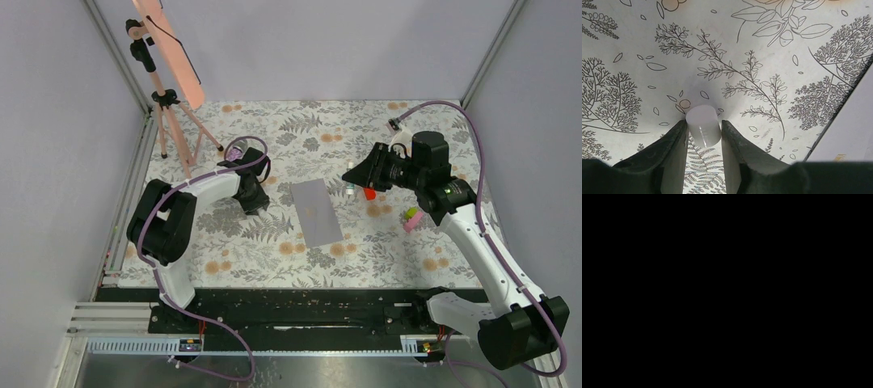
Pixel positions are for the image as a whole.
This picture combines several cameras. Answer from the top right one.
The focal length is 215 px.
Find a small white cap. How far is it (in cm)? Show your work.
Position in the image: (703, 117)
Opposite edges: (697, 106), (711, 146)
Size in pixels = √((711 - 697)² + (146 - 106)²) = 42 px
Physical size ≈ 2.8 cm
Distance from the camera = focal length · physical size / size in pixels = 215 · 2.8 / 42 = 14.3 cm
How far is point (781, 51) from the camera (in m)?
0.132
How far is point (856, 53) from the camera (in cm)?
14.2
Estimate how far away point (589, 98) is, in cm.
12.7
